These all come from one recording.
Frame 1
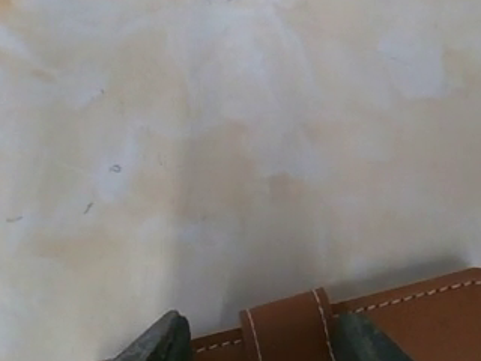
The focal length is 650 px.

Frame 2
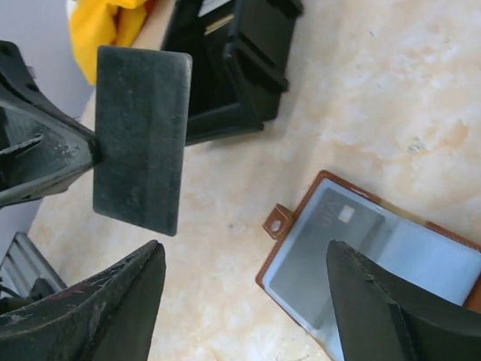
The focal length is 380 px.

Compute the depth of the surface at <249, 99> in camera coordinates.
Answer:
About 321 millimeters from the camera.
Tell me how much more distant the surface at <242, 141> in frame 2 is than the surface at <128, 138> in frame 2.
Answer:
194 millimeters behind.
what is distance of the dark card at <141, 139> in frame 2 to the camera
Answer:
Maybe 186 millimeters.
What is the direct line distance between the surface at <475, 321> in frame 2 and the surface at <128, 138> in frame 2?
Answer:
Around 163 millimeters, point to point.
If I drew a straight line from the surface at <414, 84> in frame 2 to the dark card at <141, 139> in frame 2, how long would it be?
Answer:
Best guess: 200 millimeters.
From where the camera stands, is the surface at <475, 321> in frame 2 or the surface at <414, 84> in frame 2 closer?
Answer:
That's the surface at <475, 321> in frame 2.
